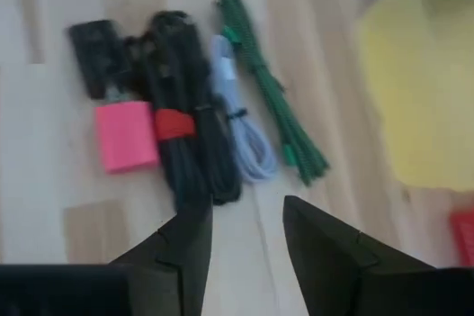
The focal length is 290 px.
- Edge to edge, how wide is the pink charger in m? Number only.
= 0.032
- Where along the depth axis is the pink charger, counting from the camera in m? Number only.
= 0.171
